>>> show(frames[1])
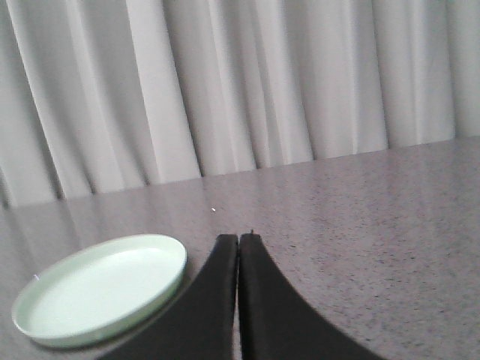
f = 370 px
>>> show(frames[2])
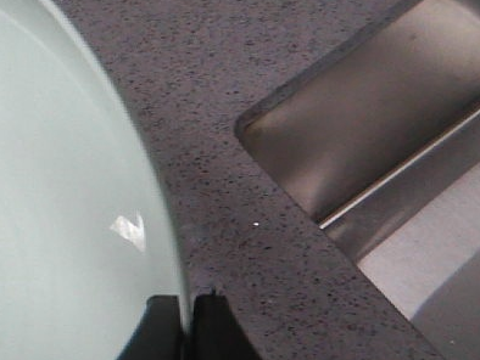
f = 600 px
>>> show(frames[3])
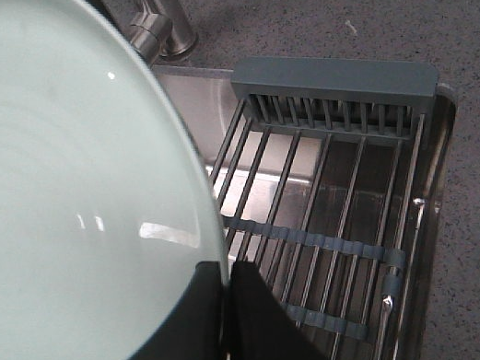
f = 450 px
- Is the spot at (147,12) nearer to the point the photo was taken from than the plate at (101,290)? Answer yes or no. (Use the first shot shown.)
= no
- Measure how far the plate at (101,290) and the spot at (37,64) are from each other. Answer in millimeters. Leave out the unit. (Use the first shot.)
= 569
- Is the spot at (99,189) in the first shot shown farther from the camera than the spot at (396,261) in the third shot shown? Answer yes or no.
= yes
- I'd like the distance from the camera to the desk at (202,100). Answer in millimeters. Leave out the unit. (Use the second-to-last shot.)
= 435
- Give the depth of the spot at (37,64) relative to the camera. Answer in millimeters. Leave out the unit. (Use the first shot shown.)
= 772
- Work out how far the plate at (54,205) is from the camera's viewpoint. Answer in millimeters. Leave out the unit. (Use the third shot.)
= 157
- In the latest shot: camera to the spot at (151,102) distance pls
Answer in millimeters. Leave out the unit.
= 135
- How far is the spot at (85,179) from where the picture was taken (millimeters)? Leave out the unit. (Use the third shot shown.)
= 152
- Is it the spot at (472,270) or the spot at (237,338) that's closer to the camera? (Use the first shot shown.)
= spot at (237,338)
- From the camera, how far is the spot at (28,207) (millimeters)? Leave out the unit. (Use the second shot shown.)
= 146
